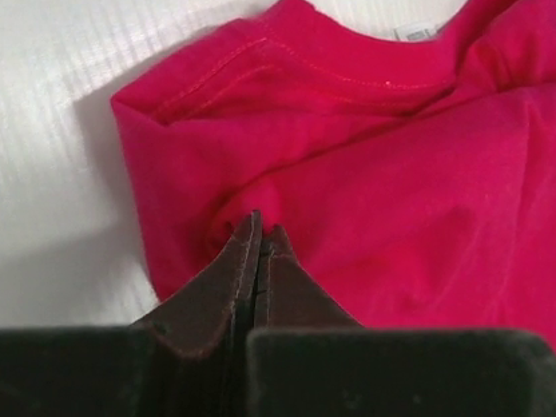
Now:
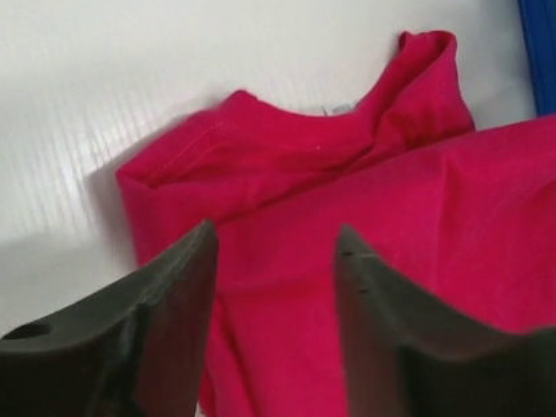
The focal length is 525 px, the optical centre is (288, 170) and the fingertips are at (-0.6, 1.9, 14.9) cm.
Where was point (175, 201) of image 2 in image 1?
[194, 144]
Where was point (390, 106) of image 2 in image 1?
[480, 36]
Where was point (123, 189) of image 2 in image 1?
[122, 122]
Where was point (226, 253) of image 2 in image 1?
[270, 218]
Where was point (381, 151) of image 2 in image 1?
[464, 94]
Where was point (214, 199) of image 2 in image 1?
[247, 145]
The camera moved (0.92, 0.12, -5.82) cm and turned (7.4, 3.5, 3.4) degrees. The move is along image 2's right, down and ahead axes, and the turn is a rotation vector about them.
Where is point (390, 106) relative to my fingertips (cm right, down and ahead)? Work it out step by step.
In image 1: (480, 36)
Lens distortion: small
With the camera's turn undone = (480, 36) rotated by (-7.4, -3.5, -3.4) degrees = (434, 99)
Disparity in x = 434 - 390 = 44 px
Pixels from centre = 434 - 288 = 146 px
Depth = (focal length * move right - pixels from centre * move ahead) / disparity = (525 * 0.92 - 146 * (-5.82)) / 44 = (483 - (-849.72)) / 44 = 1332.72 / 44 = 30.3 cm
Right of the camera = (x - centre x) * depth / focal length = (390 - 288) * 30.3 / 525 = 5.9 cm
Down from the camera = (y - centre y) * depth / focal length = (106 - 170) * 30.3 / 525 = -3.7 cm
Offset = (right, down, depth) - fingertips = (5.9, -3.7, 30.3) - (-0.6, 1.9, 14.9) = (6.5, -5.6, 15.4) cm
If I closed now, would that point be between the fingertips? no
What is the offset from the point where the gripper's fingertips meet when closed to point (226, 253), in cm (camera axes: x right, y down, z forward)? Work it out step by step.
In image 1: (270, 218)
Lens distortion: small
With the camera's turn undone = (270, 218) rotated by (-7.4, -3.5, -3.4) degrees = (242, 290)
Disparity in y = 290 - 253 = 37 px
Pixels from centre = 290 - 170 = 120 px
Depth = (focal length * move down - pixels from centre * move ahead) / disparity = (525 * 0.12 - 120 * (-5.82)) / 37 = (63 - (-698.4)) / 37 = 761.4 / 37 = 20.6 cm
Right of the camera = (x - centre x) * depth / focal length = (226 - 288) * 20.6 / 525 = -2.4 cm
Down from the camera = (y - centre y) * depth / focal length = (253 - 170) * 20.6 / 525 = 3.3 cm
Offset = (right, down, depth) - fingertips = (-2.4, 3.3, 20.6) - (-0.6, 1.9, 14.9) = (-1.8, 1.4, 5.7) cm
If I closed now, would that point be between the fingertips? no
